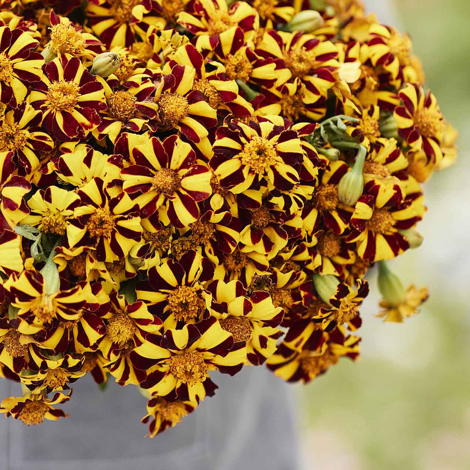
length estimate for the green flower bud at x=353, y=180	1.2 inches.
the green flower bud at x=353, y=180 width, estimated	0.5 inches.
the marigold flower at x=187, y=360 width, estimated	1.9 inches.
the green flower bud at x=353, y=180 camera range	20.6 inches.
